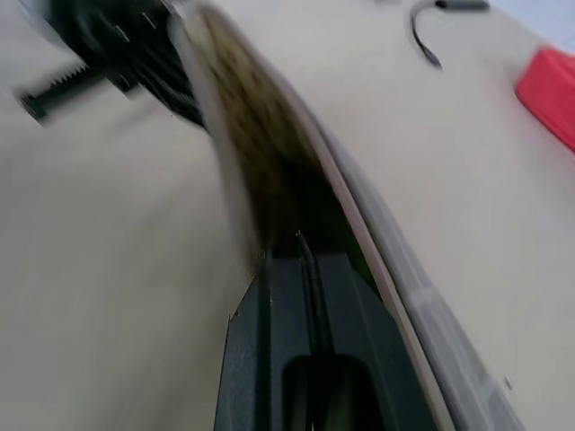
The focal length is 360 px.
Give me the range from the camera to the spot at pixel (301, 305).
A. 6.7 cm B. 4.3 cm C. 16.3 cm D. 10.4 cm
A.
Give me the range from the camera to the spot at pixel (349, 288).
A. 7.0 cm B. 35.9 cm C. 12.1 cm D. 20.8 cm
A.
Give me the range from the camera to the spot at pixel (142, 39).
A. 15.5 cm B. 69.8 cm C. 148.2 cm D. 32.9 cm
A.
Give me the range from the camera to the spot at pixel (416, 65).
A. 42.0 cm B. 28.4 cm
A.
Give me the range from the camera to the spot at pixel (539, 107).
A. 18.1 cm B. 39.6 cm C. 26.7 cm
B.
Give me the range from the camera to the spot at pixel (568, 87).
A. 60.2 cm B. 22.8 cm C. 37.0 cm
C.
